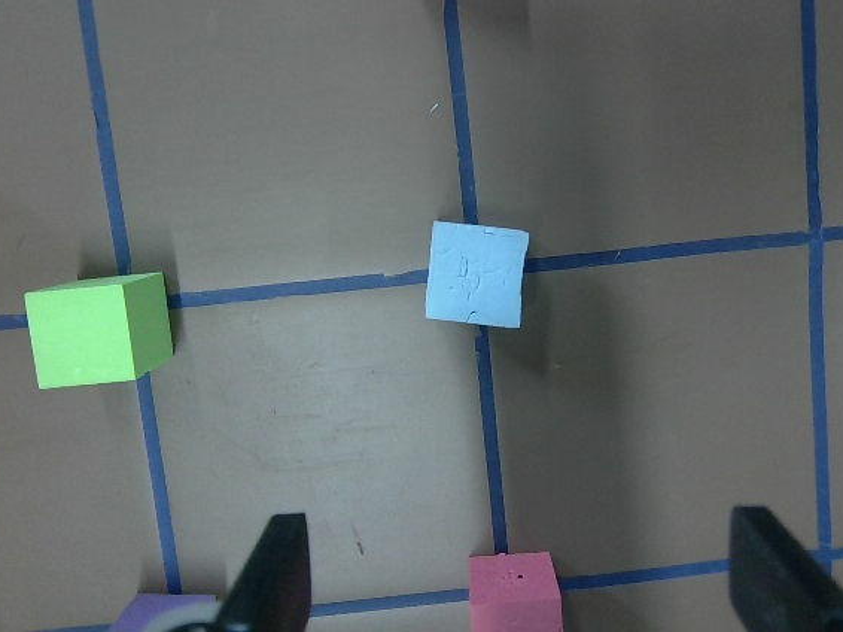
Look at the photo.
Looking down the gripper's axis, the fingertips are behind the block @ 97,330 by 25.7 cm.
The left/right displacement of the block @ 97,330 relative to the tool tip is 23.5 cm left.
